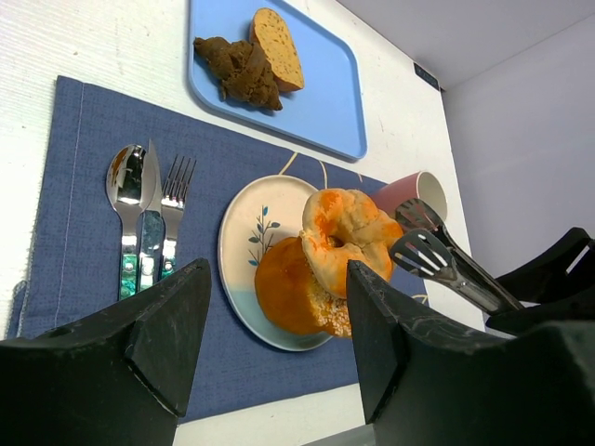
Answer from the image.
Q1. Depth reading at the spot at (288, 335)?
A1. Roughly 0.409 metres.

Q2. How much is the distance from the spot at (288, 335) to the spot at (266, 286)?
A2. It's about 0.070 metres.

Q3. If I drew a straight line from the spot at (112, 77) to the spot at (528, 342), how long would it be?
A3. I'd say 0.402 metres.

